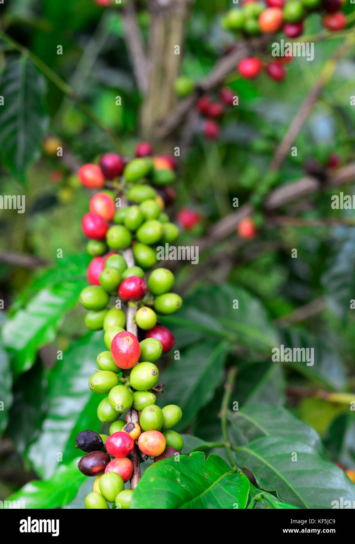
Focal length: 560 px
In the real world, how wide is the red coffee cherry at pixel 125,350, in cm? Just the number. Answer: 1.1
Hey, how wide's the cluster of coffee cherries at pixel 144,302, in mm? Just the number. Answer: 40
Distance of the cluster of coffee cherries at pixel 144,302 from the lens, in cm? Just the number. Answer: 26.0
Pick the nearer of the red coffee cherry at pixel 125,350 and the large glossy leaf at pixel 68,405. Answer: red coffee cherry
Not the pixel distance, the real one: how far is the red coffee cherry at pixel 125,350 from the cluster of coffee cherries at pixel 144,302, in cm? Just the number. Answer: 4.7
